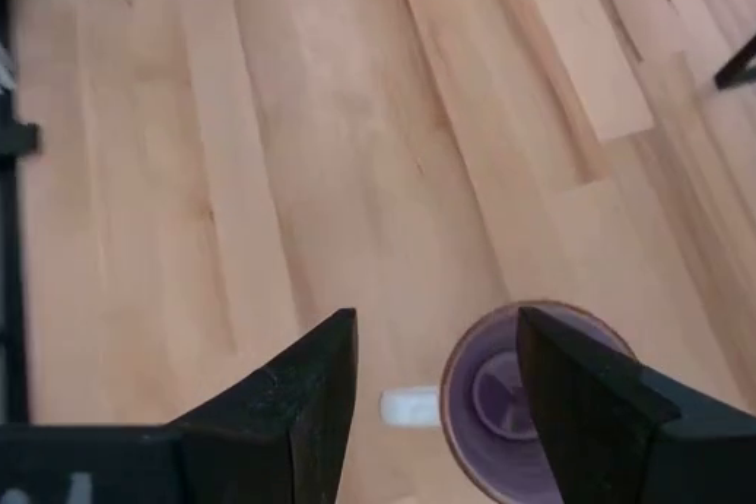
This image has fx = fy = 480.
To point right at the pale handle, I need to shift 0.005 meters left and 0.090 meters down.
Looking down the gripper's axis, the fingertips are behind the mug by 0.060 meters.
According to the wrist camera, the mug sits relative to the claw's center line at 0.101 meters down.
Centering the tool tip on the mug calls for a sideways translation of 0.037 meters right.
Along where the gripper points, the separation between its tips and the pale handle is 0.083 meters.
